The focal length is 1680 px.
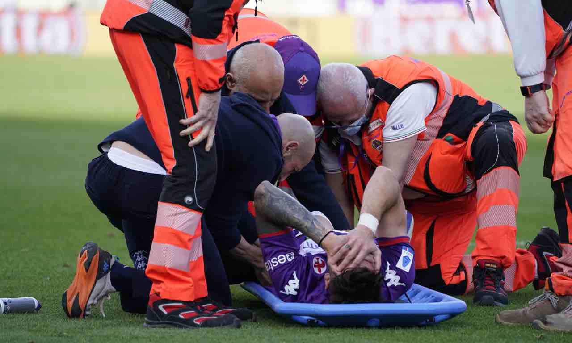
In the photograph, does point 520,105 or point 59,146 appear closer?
point 59,146

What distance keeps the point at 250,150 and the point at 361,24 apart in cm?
7082

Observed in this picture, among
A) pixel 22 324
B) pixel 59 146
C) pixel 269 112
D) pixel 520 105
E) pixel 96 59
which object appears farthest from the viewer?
pixel 96 59

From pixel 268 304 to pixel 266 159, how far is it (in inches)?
28.3

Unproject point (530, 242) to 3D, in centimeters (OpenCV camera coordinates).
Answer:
(164, 48, 1127)

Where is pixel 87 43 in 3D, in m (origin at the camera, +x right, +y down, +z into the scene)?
(-9.10, -5.90, 77.00)

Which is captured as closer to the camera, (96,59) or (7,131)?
(7,131)

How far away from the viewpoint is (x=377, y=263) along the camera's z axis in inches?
307

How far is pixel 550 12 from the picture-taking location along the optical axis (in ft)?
25.6

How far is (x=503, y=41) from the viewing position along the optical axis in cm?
7456

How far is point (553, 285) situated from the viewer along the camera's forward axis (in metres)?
7.90

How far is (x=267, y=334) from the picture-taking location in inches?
291

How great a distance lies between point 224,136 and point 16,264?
3682 millimetres

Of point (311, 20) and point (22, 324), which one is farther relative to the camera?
point (311, 20)

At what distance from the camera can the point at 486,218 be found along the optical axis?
9.80 m

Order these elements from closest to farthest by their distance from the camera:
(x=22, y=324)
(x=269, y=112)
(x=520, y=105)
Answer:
(x=22, y=324)
(x=269, y=112)
(x=520, y=105)

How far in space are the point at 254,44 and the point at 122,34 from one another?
1.25 metres

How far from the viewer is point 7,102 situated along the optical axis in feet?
148

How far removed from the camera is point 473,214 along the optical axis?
11898mm

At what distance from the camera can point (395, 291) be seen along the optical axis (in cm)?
829

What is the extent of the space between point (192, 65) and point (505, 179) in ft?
9.34

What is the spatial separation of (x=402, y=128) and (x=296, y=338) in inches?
142

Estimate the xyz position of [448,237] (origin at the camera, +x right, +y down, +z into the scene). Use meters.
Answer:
(1.11, 0.46, 11.51)
